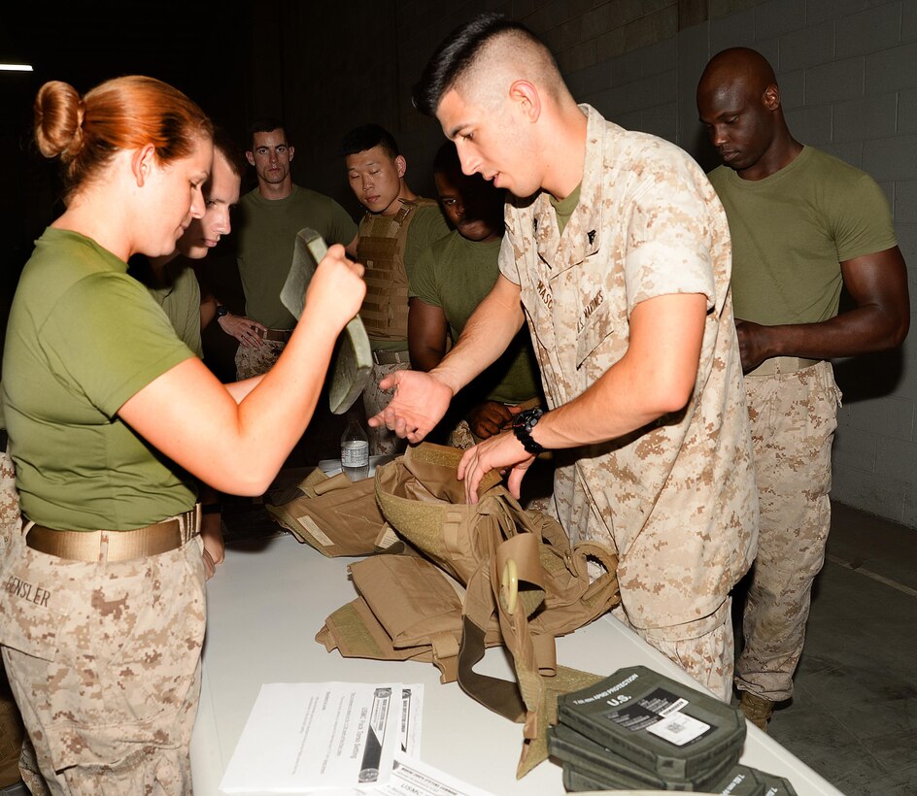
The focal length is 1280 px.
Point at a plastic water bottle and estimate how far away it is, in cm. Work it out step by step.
Location: (355, 450)
Edges: (352, 416), (356, 480)
Span in pixels = sqrt((356 - 352)^2 + (480 - 416)^2) = 64 px
True span ≈ 17.3 cm
Distance from the camera = focal length * true span / span in pixels = 1280 * 17.3 / 64 = 346.0 cm
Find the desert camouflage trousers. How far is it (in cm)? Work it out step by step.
Location: (788, 519)
Edges: (770, 697), (805, 368)
Span in pixels = sqrt((805 - 770)^2 + (697 - 368)^2) = 331 px
True span ≈ 91.1 cm
Distance from the camera = focal length * true span / span in pixels = 1280 * 91.1 / 331 = 352.3 cm
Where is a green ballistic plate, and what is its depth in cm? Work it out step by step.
Location: (352, 336)
Edges: (297, 233), (356, 398)
Span in pixels = sqrt((356 - 297)^2 + (398 - 233)^2) = 175 px
True span ≈ 30.2 cm
Distance from the camera = focal length * true span / span in pixels = 1280 * 30.2 / 175 = 220.9 cm
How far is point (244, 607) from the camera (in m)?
2.583
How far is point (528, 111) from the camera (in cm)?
240.2
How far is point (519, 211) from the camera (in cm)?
273.4
